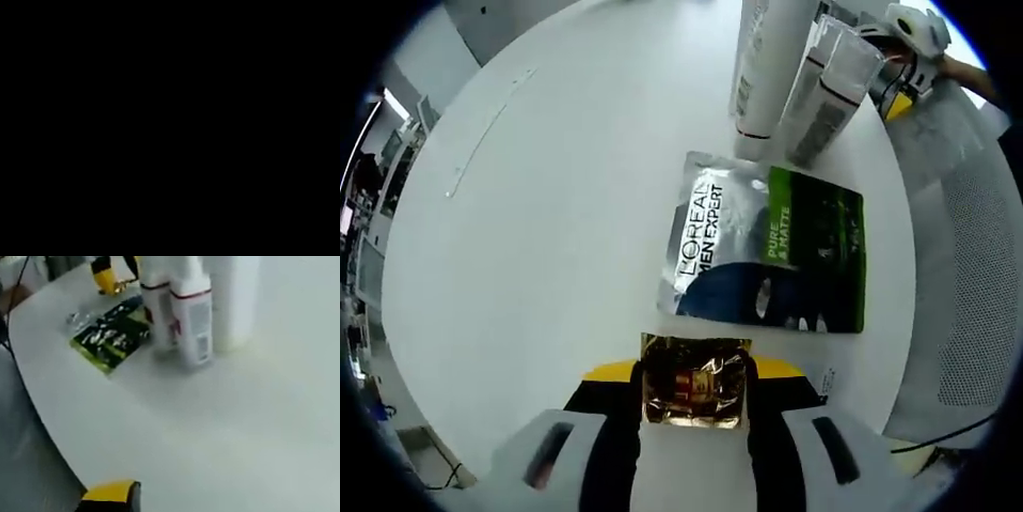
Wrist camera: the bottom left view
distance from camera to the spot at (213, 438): 17.1 centimetres
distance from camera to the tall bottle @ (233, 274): 15.9 centimetres
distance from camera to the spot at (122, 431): 19.2 centimetres
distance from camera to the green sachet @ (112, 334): 28.5 centimetres
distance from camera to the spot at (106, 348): 26.9 centimetres
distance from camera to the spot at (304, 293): 29.8 centimetres
